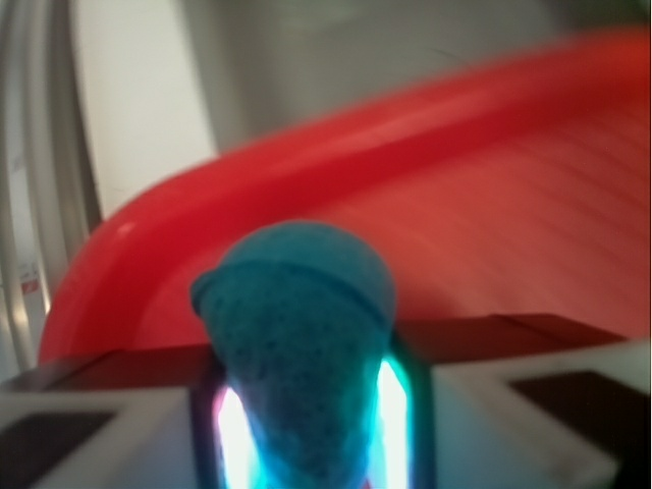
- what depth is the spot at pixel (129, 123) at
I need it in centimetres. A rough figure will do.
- 11 centimeters
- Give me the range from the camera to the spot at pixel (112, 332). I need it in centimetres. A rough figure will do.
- 9 centimeters
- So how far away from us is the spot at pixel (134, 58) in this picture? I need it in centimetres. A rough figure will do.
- 11 centimeters
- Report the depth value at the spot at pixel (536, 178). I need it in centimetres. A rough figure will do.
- 8 centimeters
